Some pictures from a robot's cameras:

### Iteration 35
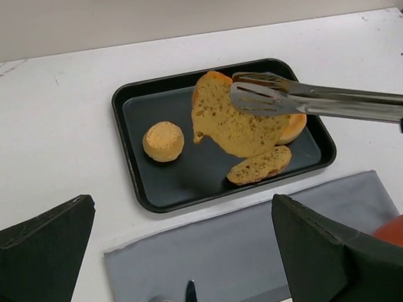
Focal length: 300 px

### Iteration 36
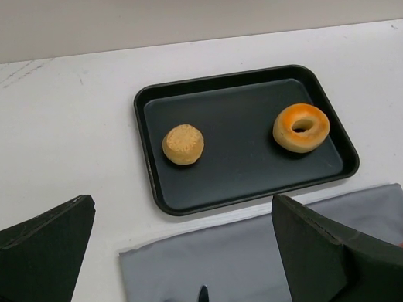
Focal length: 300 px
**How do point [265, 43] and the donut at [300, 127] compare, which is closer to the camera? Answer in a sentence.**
The closer one is the donut at [300, 127].

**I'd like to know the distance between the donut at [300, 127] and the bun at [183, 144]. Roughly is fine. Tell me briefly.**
About 207 millimetres apart.

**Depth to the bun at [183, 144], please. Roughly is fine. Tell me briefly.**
464 millimetres, roughly.

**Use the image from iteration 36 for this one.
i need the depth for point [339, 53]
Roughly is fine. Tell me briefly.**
Roughly 650 millimetres.

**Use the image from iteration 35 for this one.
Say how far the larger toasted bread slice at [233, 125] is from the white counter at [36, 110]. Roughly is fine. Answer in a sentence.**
The distance is about 352 millimetres.

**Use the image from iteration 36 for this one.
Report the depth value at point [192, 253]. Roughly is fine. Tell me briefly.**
Looks like 419 millimetres.

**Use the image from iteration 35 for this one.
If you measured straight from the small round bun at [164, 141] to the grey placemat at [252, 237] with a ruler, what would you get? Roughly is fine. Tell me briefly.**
195 millimetres

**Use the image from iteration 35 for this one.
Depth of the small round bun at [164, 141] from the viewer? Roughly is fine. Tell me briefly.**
Roughly 463 millimetres.

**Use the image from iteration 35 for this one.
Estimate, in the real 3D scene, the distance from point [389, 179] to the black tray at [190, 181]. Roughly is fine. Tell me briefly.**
Just about 343 millimetres.

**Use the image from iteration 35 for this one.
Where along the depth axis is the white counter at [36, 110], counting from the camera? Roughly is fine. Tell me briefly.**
Maybe 509 millimetres.

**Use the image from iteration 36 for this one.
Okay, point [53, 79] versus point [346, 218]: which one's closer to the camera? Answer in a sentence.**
Pretty sure it's point [346, 218].

